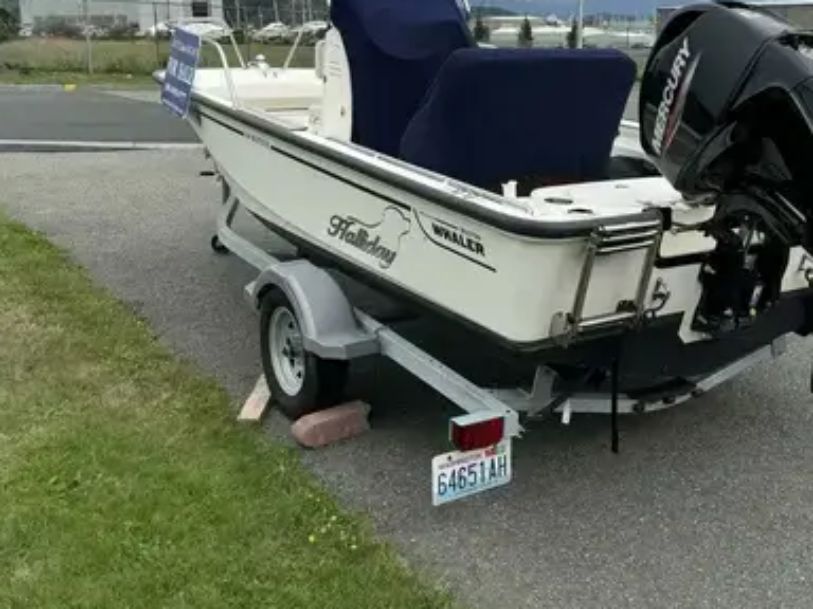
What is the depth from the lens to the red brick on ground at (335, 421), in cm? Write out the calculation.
Opposite edges: (292, 436), (370, 411)
Physical size across the view ≈ 33.8 cm
Apparent size = sqrt((370 - 292)^2 + (436 - 411)^2) = 82 px
Focal length ≈ 1040 px
Depth = focal length * physical size / apparent size = 1040 * 33.8 / 82 = 428.7 cm
